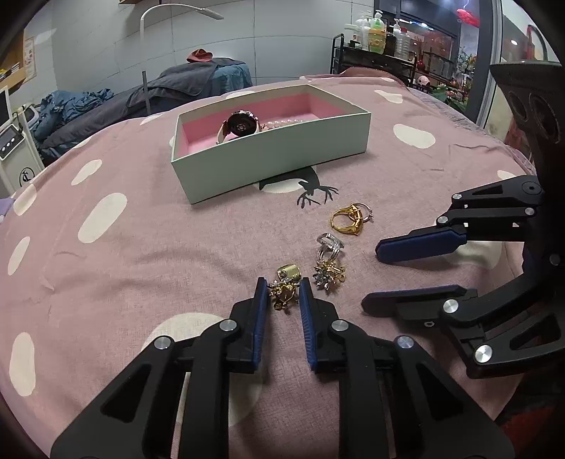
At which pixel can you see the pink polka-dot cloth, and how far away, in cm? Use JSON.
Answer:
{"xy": [141, 247], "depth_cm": 14.6}

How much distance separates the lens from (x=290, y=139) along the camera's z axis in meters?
0.184

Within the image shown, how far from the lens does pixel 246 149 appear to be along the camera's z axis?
0.175 m

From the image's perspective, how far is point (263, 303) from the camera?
100 mm

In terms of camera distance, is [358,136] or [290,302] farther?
[358,136]

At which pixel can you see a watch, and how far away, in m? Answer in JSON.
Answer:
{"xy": [242, 125], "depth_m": 0.251}

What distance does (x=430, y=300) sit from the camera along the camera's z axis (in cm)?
8.0

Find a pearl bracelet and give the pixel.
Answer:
(283, 124)

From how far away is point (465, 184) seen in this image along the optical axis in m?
0.173

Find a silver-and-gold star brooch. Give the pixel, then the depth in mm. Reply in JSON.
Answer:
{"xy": [328, 275], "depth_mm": 127}

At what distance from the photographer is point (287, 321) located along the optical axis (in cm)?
10.9

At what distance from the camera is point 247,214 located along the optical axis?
6.89 inches

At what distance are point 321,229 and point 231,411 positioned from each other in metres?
0.131

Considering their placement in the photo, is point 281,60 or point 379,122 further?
point 281,60

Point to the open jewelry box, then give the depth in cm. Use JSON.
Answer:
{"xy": [283, 155], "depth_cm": 19.4}

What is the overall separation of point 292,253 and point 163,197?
142 mm

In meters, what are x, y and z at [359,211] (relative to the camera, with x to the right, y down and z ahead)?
(0.059, -0.012, 0.156)

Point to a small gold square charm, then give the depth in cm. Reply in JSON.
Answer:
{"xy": [290, 272], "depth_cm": 13.2}

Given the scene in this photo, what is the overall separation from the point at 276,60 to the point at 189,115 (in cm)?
125.6

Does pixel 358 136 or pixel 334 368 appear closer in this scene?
pixel 334 368

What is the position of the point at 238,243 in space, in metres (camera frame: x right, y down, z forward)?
(-0.031, 0.011, 0.152)

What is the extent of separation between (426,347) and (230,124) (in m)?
0.298

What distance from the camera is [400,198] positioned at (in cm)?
17.1
